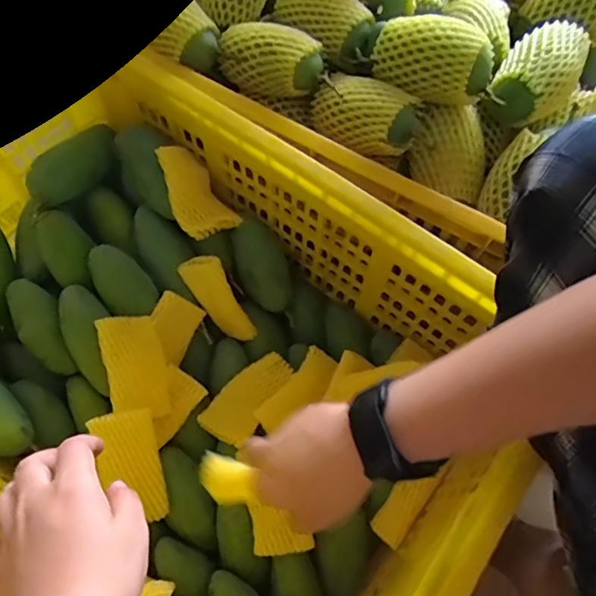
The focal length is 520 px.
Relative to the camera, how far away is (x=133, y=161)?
1.884 feet

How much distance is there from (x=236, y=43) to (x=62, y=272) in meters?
0.311

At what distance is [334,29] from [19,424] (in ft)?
1.708

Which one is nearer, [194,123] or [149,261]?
[194,123]

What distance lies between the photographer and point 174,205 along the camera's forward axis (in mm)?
557

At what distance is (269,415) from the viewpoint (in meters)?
0.566

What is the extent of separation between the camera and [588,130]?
304 mm

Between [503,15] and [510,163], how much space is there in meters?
0.176

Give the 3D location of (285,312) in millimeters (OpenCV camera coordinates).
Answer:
(-15, 18, 633)

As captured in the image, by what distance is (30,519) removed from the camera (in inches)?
10.52

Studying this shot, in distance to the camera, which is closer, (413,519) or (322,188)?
(322,188)

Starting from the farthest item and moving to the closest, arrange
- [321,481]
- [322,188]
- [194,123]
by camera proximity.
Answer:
1. [194,123]
2. [322,188]
3. [321,481]

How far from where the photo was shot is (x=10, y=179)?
57.8 centimetres

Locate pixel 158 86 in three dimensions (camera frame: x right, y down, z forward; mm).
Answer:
(-141, -214, 526)

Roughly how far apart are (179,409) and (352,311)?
0.748ft

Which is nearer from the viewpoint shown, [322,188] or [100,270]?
[322,188]

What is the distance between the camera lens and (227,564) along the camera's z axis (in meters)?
0.538

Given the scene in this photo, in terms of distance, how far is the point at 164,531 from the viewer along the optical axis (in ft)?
1.807

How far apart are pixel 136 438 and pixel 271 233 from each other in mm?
271

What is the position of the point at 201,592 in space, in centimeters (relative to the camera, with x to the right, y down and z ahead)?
(-9.7, 29.6, 52.4)

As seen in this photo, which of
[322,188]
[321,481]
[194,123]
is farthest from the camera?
[194,123]

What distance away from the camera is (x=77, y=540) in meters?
0.253

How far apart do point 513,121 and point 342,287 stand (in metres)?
0.249
